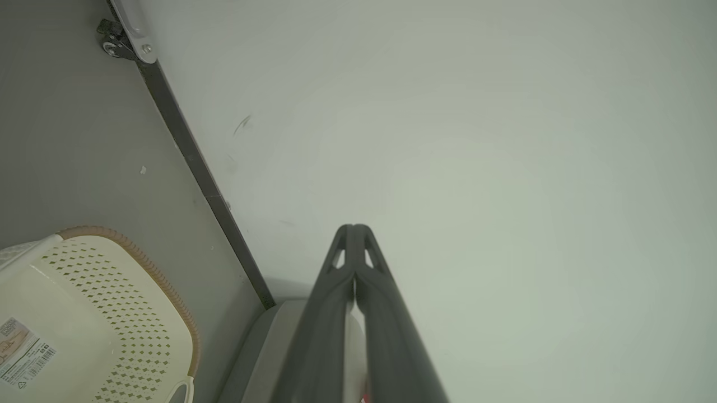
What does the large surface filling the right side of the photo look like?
It is a plain, smooth, pale surface with a few faint marks.
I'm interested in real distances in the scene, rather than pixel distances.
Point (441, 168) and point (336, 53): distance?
Just about 30.0 cm.
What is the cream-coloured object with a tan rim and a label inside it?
It is a plastic basket.
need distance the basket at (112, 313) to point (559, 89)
About 79.8 cm, straight-line.
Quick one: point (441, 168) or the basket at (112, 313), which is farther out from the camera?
point (441, 168)
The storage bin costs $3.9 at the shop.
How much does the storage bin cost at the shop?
The storage bin costs $3.9.
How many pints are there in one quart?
Two pints
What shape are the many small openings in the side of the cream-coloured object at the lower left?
Small rounded holes
